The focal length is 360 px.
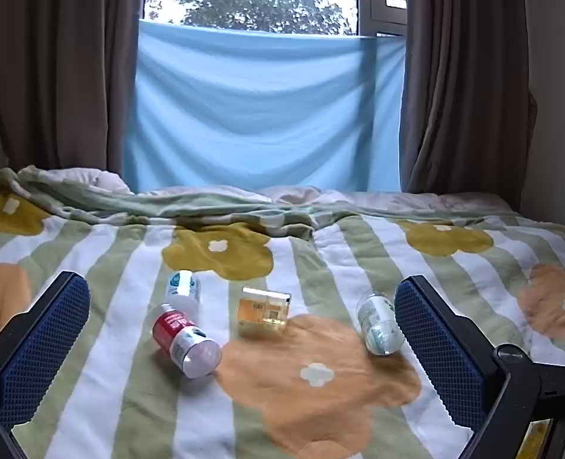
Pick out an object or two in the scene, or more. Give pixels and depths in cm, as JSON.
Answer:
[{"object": "blue cloth", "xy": [262, 111], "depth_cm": 130.0}, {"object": "bed", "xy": [102, 401], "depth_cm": 38.6}, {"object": "small white bottle", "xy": [185, 287], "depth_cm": 58.3}, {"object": "yellow box-like bottle", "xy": [265, 310], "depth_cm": 57.2}, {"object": "red-labelled bottle", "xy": [185, 339], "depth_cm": 45.2}]

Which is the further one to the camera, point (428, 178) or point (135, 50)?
point (428, 178)

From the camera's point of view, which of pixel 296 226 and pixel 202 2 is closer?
pixel 296 226

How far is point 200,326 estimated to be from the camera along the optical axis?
0.573 meters

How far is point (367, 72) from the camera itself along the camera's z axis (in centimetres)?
131.2

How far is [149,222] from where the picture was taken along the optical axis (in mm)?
870

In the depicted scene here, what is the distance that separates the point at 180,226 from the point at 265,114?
623 mm

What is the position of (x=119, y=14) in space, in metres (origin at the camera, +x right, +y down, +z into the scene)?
(-0.517, -0.680, 0.937)

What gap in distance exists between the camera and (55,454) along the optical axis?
28.4cm

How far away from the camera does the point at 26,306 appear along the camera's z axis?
0.489 m

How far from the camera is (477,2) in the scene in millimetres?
1067

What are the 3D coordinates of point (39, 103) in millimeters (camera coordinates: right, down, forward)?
(-819, -402, 982)

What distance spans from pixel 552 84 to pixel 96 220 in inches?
63.84

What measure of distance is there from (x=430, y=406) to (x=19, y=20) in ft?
4.877

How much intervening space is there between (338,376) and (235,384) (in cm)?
14.2

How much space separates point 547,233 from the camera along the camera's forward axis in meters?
0.785

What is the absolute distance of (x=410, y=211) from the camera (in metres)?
1.115

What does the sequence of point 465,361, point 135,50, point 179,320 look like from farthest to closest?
point 135,50 → point 179,320 → point 465,361
